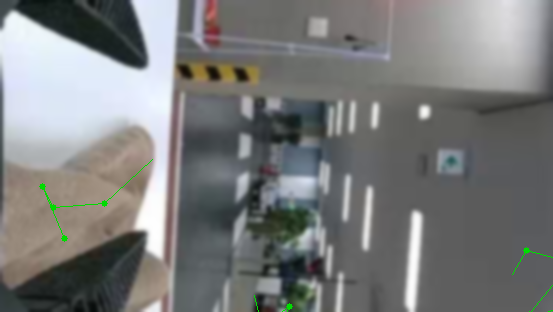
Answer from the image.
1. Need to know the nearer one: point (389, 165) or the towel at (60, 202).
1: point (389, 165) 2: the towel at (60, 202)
2
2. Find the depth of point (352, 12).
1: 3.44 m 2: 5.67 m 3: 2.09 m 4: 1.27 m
3
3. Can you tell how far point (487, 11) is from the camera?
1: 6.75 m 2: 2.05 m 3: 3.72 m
2
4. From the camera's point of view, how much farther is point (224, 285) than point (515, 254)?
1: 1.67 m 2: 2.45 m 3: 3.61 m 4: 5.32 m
3
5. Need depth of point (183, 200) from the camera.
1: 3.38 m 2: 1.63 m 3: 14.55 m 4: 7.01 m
1
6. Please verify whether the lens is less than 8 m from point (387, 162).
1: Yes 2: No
1
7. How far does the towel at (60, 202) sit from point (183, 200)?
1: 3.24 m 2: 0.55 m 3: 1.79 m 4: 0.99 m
1
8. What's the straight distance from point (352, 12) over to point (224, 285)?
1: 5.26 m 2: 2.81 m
1
